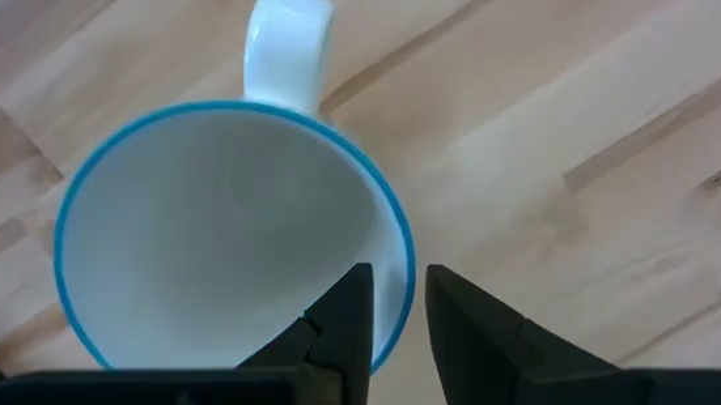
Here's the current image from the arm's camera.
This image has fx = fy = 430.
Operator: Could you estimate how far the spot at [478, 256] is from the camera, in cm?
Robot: About 22.0 cm.
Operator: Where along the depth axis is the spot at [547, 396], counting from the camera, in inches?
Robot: About 1.9 in.
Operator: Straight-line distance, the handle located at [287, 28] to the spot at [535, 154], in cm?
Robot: About 15.0 cm.
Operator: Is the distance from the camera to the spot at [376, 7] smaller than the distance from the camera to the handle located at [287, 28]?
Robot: Nope.
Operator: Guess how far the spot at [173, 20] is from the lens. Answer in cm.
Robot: About 18.4 cm.
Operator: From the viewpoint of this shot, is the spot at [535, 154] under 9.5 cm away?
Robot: Nope.
